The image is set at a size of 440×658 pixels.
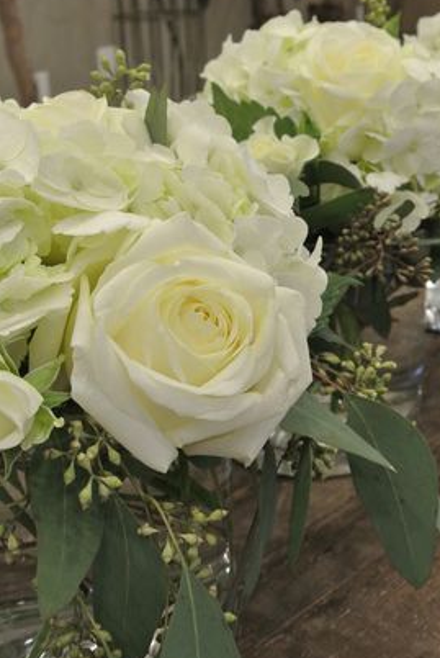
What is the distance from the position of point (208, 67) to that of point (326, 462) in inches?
17.8

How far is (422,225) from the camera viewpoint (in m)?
0.83

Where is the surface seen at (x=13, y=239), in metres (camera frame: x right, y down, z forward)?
(-0.09, -0.04, 0.46)

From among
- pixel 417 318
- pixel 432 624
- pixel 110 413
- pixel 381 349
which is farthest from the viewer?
pixel 417 318

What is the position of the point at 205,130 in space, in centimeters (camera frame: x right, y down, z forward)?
(-1, -10, 52)

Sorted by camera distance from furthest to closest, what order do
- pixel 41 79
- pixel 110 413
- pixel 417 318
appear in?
pixel 41 79, pixel 417 318, pixel 110 413

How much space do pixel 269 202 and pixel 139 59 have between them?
337cm

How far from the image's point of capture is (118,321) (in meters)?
0.43

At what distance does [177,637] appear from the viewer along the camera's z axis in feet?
1.50

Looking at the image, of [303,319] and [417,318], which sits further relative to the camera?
[417,318]

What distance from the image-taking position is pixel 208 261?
1.43ft

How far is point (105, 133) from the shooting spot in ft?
1.58

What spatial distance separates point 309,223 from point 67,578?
380 millimetres

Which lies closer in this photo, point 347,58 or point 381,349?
point 381,349

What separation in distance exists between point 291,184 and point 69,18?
303 cm

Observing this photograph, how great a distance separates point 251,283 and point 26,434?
113 millimetres

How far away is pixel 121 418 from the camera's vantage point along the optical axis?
0.43 metres

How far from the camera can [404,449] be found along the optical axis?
553 millimetres

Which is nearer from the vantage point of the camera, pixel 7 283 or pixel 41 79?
pixel 7 283

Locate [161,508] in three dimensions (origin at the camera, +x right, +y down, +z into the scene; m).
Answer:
(-0.03, 0.08, 0.47)

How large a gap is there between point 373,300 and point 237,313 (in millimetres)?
391

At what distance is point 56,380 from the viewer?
47 cm

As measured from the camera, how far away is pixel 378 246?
73 centimetres
